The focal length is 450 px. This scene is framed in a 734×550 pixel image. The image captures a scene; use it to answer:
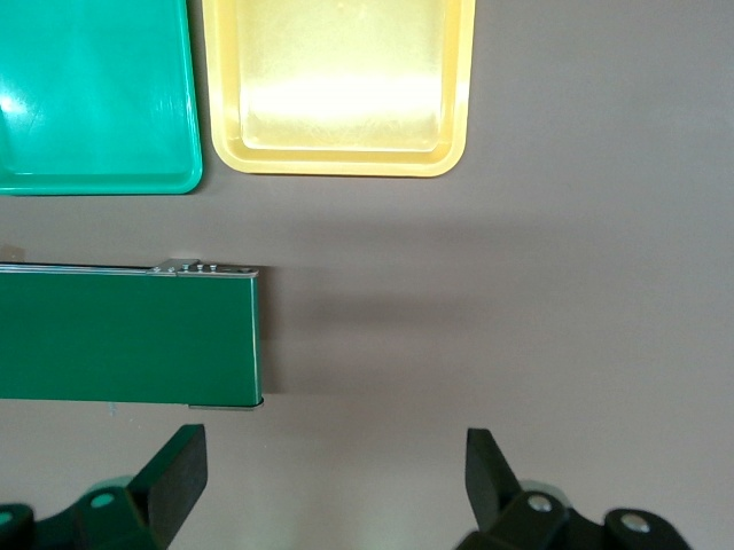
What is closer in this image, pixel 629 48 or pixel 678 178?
pixel 629 48

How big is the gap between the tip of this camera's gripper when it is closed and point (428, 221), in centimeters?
37.4

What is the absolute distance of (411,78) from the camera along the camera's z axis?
468 mm

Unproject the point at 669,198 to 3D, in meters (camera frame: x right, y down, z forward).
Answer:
(0.339, -0.089, 0.498)

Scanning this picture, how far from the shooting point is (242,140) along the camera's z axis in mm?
486

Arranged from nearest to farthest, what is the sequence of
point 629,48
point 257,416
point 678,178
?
point 629,48 → point 678,178 → point 257,416

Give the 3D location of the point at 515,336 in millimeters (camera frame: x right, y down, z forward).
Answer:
(179, 73, 543)

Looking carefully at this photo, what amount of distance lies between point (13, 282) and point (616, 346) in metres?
0.688

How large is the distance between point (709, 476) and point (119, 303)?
0.769 meters

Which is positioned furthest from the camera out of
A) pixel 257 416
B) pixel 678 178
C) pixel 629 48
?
pixel 257 416

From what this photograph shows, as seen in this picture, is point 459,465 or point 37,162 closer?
point 37,162

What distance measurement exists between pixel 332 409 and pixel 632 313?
390 mm

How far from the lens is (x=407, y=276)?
52.5cm

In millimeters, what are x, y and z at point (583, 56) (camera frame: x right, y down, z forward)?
(224, -231, 461)

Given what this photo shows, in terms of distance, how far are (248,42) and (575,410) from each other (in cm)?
58.3

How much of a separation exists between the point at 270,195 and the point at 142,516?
1.397 ft

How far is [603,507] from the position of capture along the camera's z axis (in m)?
0.607

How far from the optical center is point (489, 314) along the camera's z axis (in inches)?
21.12

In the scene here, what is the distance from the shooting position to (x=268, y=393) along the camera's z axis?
56.8cm

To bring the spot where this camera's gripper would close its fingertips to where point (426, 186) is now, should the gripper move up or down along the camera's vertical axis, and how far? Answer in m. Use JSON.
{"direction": "up", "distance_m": 0.161}

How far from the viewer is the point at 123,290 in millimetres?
461

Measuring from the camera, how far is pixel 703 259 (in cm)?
51.6

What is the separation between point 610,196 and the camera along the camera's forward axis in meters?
0.499

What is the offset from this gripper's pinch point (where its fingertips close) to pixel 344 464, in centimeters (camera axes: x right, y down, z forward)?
(-2.3, 19.3, 43.1)

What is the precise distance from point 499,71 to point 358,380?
392 mm

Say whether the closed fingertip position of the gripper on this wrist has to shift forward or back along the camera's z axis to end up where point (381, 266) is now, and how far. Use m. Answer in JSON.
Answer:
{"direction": "forward", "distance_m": 0.359}
